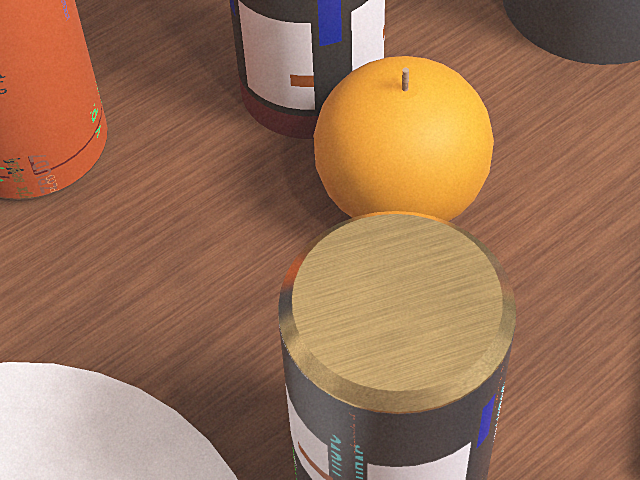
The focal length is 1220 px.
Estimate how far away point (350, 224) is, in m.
0.35
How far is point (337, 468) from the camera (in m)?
0.36
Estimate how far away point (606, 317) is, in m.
0.47
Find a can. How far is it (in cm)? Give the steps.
Location: (395, 350)
Opposite edges: (281, 345), (511, 345)
Apparent span = 511 - 281 = 230 px
Real span ≈ 6.2 cm
Distance = focal length · real span / apparent span = 1220 · 6.2 / 230 = 32.9 cm
